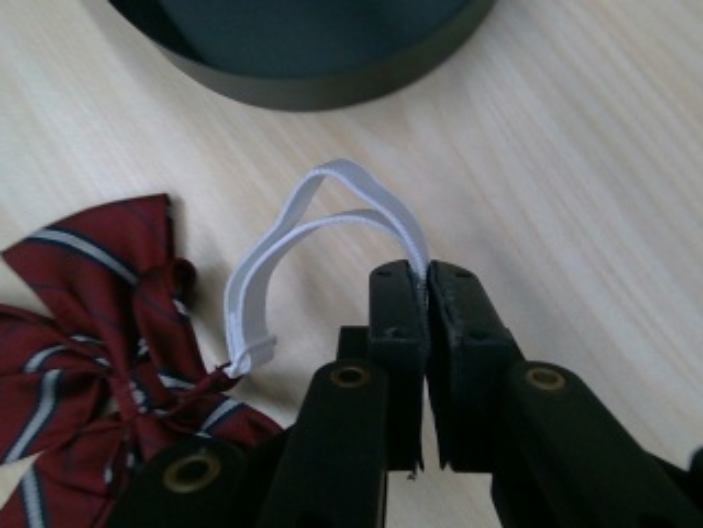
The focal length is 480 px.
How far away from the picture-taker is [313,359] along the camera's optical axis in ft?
0.555

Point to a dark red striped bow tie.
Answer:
(69,331)

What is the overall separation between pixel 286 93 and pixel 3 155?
0.370ft

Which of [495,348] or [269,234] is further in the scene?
[269,234]

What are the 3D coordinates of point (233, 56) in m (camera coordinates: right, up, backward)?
(-0.042, 0.075, -0.174)

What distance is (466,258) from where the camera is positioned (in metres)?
0.166

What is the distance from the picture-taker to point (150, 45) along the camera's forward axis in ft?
0.583

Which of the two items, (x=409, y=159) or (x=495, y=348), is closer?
(x=495, y=348)

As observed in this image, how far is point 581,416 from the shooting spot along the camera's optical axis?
0.198 ft

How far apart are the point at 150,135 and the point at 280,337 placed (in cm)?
8.8

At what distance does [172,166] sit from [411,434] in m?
0.139

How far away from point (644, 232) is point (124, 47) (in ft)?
0.653

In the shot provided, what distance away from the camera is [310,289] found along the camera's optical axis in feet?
0.558

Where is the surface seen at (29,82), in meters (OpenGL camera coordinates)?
(-0.119, 0.067, -0.181)

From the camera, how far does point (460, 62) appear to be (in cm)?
16.9

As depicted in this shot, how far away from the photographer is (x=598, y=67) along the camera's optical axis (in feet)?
0.540

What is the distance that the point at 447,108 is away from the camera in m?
0.169

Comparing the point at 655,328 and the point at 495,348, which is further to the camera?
the point at 655,328
